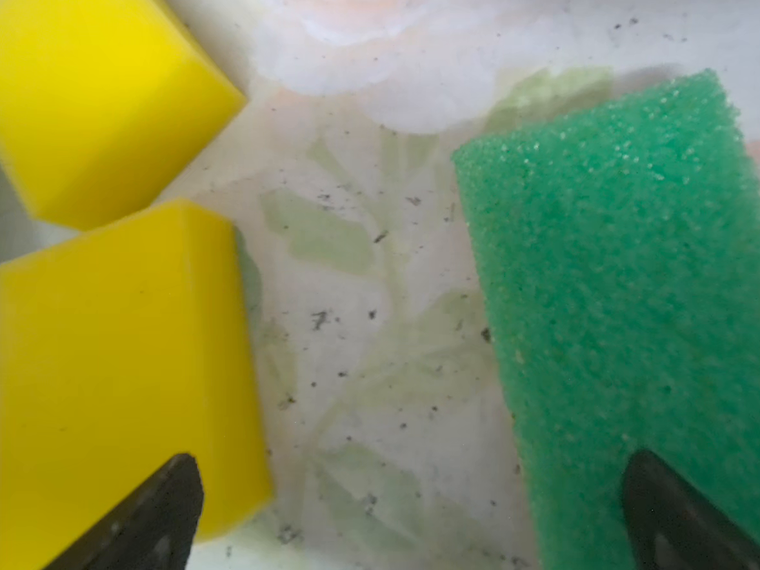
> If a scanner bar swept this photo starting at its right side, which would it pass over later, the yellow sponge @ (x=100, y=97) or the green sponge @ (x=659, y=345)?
the yellow sponge
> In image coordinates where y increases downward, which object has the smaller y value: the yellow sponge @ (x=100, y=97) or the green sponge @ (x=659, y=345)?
the yellow sponge
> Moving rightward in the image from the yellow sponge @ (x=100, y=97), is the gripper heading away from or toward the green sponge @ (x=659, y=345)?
toward
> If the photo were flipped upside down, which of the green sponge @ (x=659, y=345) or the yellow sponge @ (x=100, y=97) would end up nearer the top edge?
the green sponge
